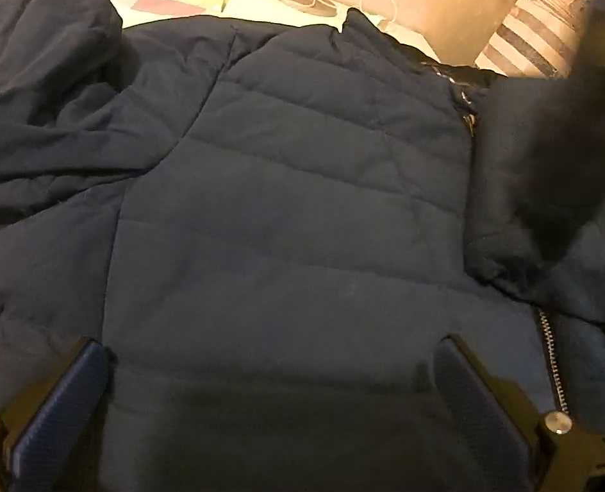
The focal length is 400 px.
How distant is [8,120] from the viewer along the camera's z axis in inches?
4.35

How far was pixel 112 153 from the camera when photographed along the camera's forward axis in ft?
0.46

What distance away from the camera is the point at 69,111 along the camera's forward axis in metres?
0.14

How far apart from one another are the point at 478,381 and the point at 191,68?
202mm

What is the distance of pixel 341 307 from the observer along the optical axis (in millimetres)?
146

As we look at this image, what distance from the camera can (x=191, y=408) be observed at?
0.346 ft

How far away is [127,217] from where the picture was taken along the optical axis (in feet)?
0.44

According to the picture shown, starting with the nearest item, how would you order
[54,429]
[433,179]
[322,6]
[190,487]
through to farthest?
[54,429]
[190,487]
[433,179]
[322,6]

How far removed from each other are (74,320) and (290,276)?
0.08 m

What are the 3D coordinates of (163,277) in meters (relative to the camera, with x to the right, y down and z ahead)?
(-0.047, 0.011, 0.127)

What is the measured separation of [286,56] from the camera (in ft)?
0.76

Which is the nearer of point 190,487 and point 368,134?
point 190,487

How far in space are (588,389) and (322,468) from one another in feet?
0.51

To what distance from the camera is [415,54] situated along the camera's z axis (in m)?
0.34

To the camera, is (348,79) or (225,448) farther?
(348,79)

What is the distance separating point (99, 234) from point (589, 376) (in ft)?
0.79

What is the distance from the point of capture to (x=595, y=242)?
175mm

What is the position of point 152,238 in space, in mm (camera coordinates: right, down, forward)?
(-53, -3, 134)

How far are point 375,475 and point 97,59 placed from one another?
8.07 inches

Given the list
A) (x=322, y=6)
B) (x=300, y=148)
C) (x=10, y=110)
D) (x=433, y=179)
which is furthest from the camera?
(x=322, y=6)

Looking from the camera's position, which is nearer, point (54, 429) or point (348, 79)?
point (54, 429)

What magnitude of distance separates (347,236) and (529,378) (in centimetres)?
11.1

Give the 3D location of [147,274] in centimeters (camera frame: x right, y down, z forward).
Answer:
(-5.2, 1.0, 12.5)
